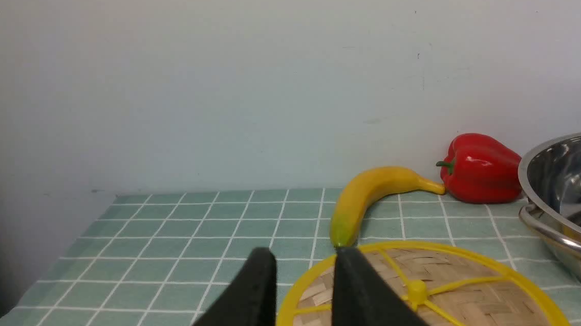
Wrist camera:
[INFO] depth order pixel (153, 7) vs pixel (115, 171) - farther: pixel (115, 171)
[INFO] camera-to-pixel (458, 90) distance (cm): 54
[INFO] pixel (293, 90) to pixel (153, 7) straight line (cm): 18
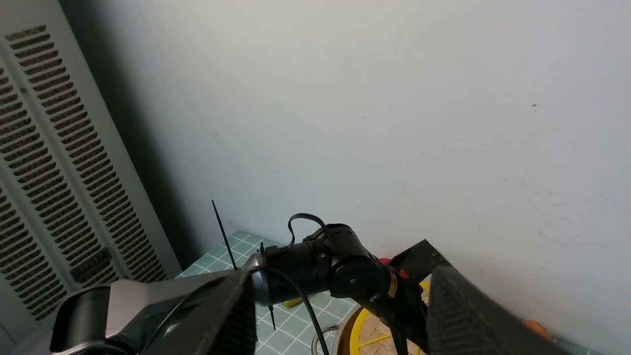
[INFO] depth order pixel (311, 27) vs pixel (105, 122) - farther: pixel (105, 122)
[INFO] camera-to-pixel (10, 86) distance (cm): 84
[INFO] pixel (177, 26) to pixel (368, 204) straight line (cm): 51
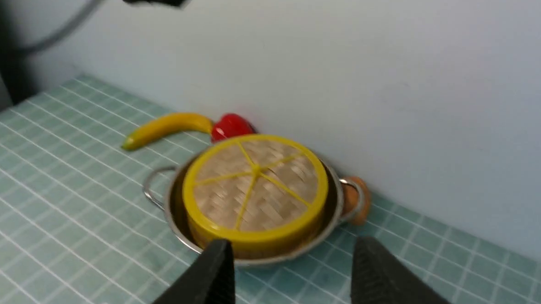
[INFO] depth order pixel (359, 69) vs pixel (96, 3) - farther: pixel (96, 3)
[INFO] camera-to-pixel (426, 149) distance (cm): 63
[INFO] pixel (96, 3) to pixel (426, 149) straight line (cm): 68
